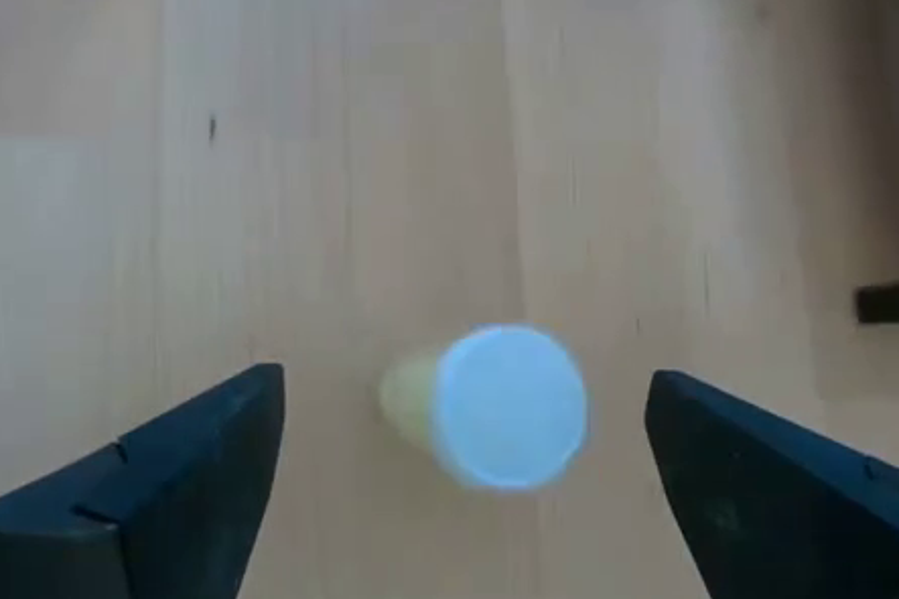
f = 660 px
The distance from the camera to the small white-capped pale yellow bottle is 108 mm.
Aligning the claw with the small white-capped pale yellow bottle in the end effector's frame takes 4 mm right and 1 mm down.
